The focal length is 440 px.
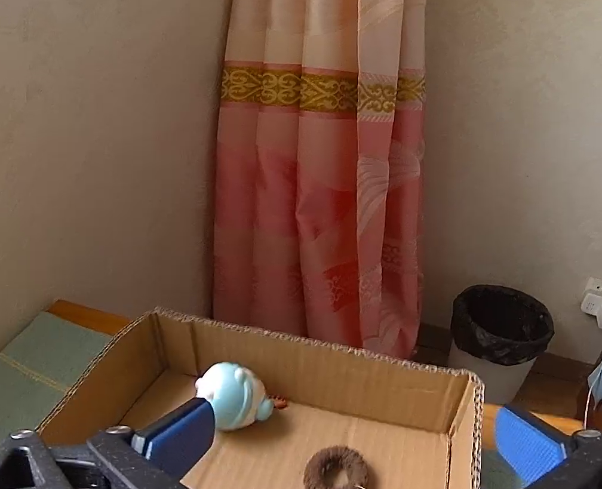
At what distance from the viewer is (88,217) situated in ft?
1.639

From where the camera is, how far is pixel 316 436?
29.8 cm

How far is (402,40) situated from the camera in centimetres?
68.9

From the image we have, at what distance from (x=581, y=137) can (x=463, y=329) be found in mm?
541

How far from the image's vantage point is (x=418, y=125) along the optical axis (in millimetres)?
795

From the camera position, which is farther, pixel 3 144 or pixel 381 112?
pixel 381 112

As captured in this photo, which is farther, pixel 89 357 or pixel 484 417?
pixel 89 357

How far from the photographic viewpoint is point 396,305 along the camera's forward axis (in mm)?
933

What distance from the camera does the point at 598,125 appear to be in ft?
2.755

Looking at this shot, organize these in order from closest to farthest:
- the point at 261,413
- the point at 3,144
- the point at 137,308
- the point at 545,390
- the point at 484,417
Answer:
the point at 261,413 → the point at 484,417 → the point at 3,144 → the point at 137,308 → the point at 545,390

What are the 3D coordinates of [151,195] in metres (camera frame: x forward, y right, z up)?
(0.622, -0.217, 0.075)

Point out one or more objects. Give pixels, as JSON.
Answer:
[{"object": "cardboard box", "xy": [464, 430]}, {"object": "brown hair tie", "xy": [336, 476]}]

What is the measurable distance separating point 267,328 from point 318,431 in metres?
0.517

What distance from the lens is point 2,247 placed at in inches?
14.86

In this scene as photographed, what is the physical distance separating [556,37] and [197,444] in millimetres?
1054

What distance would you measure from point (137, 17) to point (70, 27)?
0.377ft

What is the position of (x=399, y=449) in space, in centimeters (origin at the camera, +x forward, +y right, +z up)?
(28.7, 6.9, -14.5)

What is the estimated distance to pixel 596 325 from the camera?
1.011 metres
